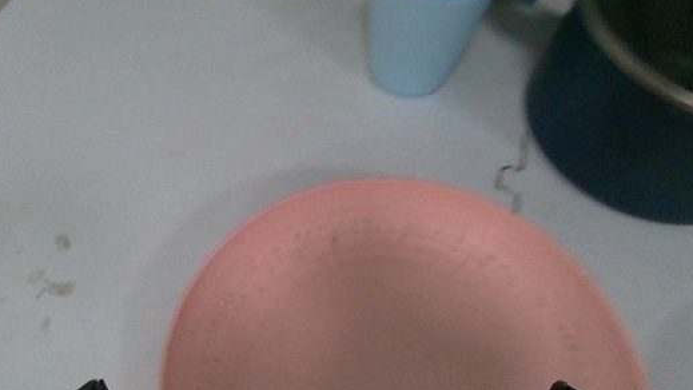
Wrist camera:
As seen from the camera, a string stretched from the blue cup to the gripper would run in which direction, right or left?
left
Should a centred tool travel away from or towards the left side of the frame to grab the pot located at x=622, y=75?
away from
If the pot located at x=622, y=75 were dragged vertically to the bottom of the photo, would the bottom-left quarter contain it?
no
